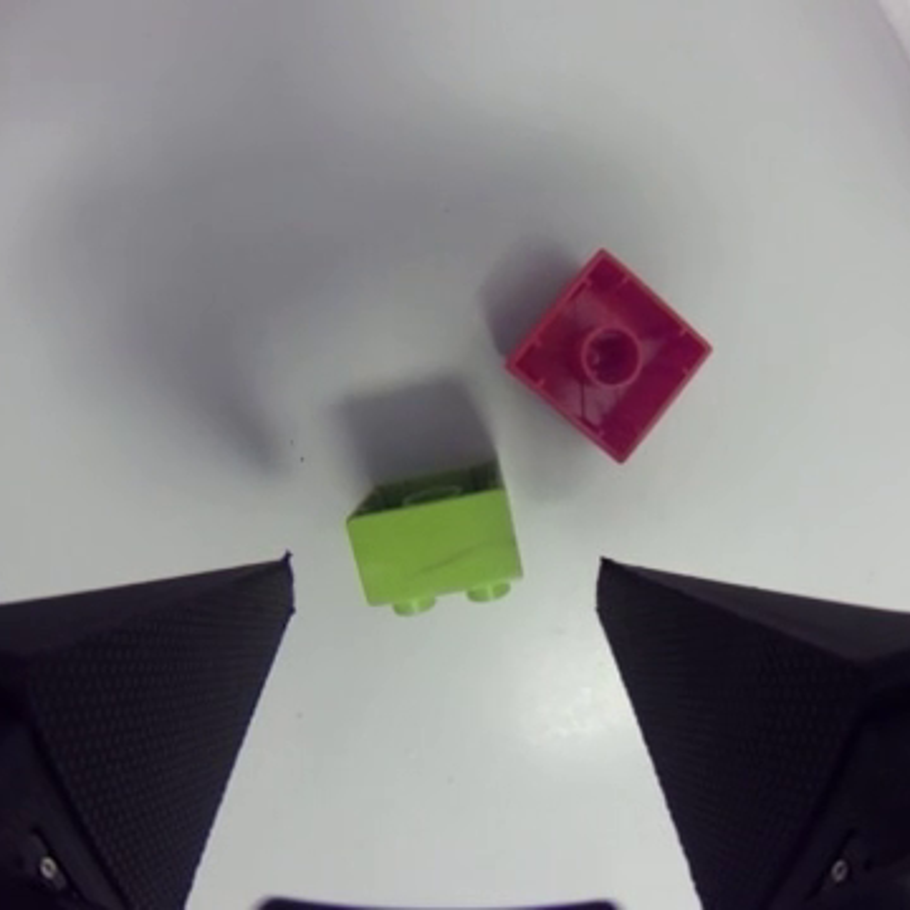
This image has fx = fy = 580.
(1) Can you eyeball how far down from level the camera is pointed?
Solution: 81°
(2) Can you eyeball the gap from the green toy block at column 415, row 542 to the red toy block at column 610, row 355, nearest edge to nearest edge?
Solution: 19 mm
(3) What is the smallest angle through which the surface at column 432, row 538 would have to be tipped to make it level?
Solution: 1°
